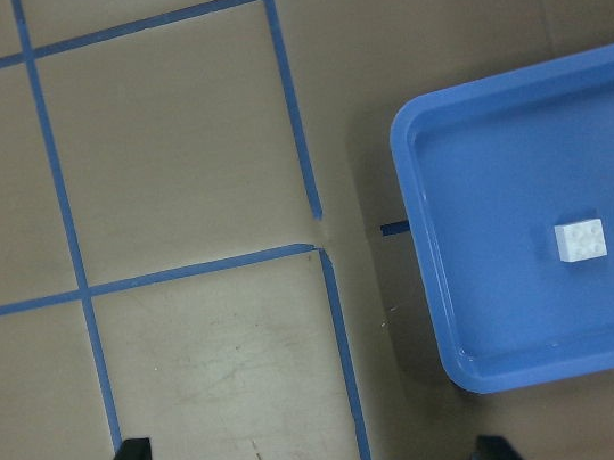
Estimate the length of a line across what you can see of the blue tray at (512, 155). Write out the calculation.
Actual size ≈ 26.5 cm
Edge pixels: (509, 73), (576, 374)
Apparent size = sqrt((576 - 509)^2 + (374 - 73)^2) = 308 px
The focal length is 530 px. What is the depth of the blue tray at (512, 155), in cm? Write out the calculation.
Depth = focal length * actual size / apparent size = 530 * 26.5 / 308 = 45.6 cm
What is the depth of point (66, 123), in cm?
51.5
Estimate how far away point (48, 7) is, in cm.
51.0
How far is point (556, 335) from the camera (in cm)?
48.5
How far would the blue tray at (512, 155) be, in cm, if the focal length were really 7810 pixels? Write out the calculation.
Depth = focal length * actual size / apparent size = 7810 * 26.5 / 308 = 672.0 cm
